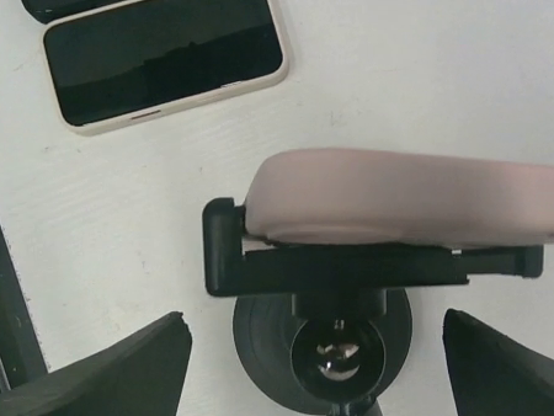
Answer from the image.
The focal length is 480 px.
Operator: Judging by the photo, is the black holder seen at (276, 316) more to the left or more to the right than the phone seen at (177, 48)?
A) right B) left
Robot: A)
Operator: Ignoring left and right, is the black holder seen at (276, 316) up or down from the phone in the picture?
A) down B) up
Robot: A)
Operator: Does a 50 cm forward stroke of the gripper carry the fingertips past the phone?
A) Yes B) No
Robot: A)
